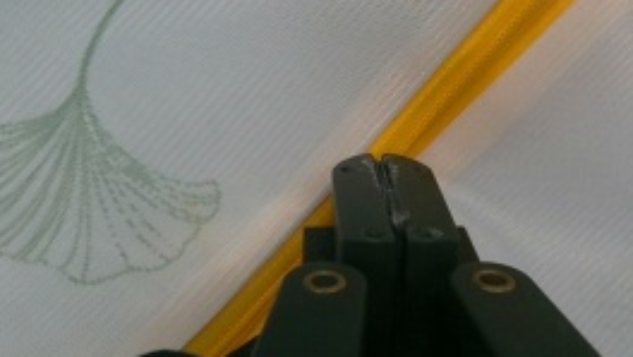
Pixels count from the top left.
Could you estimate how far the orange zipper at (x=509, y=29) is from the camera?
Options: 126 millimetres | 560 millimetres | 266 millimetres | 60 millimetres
126 millimetres
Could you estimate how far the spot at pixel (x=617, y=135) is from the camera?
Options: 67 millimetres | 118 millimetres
118 millimetres
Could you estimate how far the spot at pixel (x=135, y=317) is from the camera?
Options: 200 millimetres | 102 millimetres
102 millimetres
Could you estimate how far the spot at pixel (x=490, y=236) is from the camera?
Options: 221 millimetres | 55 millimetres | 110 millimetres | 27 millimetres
110 millimetres
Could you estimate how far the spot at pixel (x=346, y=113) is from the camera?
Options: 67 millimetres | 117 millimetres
117 millimetres
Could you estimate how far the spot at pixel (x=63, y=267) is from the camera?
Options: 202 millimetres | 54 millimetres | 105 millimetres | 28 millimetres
105 millimetres
